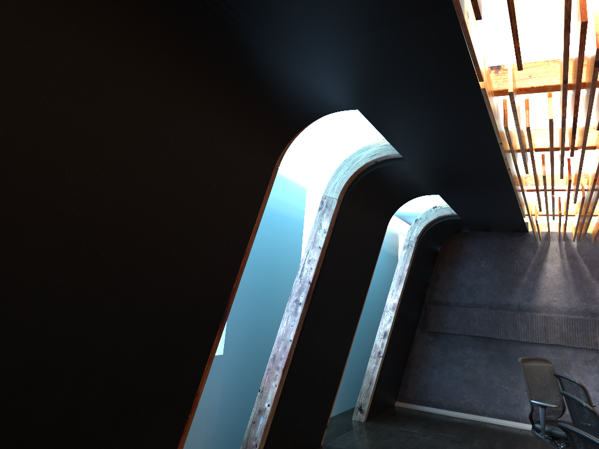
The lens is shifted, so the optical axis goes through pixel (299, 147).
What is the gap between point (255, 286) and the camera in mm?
5887

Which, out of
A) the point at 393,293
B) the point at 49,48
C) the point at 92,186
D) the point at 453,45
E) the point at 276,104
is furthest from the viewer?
the point at 393,293

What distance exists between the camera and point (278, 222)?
21.2 ft

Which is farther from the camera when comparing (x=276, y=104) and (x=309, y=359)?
(x=309, y=359)

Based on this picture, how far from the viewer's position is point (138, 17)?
2.43 meters

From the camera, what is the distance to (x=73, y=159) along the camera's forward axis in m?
2.39

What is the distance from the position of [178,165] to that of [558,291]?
25.0 feet

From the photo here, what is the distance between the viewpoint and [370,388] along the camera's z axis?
25.0 feet

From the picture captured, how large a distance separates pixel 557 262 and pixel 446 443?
3536 millimetres

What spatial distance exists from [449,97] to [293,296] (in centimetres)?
263

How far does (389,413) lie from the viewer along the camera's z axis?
327 inches

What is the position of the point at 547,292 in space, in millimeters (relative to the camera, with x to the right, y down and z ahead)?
(4066, 2381, 8419)

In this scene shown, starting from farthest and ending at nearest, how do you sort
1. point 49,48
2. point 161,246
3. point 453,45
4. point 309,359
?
1. point 309,359
2. point 161,246
3. point 453,45
4. point 49,48

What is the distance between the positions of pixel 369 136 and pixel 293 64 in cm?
308

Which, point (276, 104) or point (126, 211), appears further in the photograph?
point (276, 104)

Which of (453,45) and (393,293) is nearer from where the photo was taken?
(453,45)

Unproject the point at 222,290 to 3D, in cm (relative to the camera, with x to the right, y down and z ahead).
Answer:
(-55, 102, 366)

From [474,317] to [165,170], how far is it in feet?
24.5

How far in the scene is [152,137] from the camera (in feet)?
9.15

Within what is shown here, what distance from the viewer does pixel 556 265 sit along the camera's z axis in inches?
334

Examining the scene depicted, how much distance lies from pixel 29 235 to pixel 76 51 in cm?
84

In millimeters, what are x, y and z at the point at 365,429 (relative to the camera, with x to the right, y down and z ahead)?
(905, 3884, 7052)

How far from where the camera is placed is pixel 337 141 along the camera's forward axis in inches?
250
